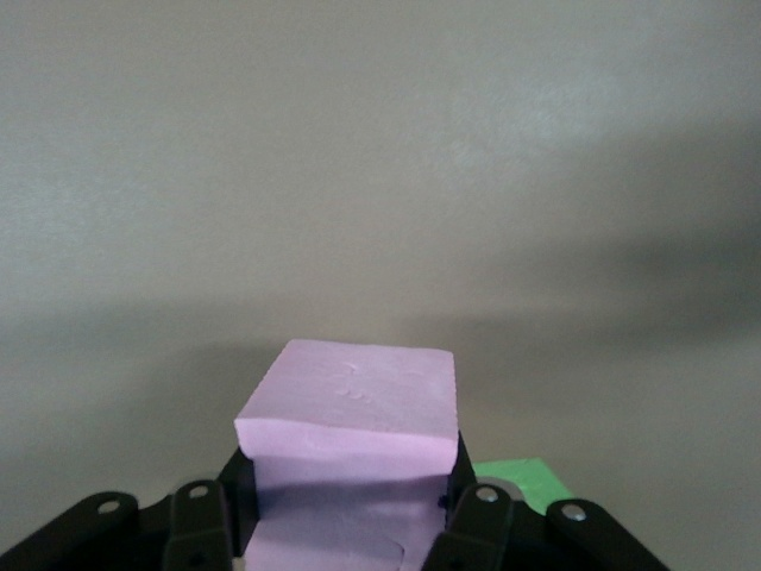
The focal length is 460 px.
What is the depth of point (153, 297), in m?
0.281
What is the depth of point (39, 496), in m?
0.292
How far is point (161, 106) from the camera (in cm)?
26.6
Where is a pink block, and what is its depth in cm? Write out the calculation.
Location: (347, 427)
Edges: (246, 455), (456, 455)
Apparent span = 456 - 246 = 210 px
True span ≈ 6.0 cm
Distance = focal length · true span / apparent span = 460 · 6.0 / 210 = 13.1 cm
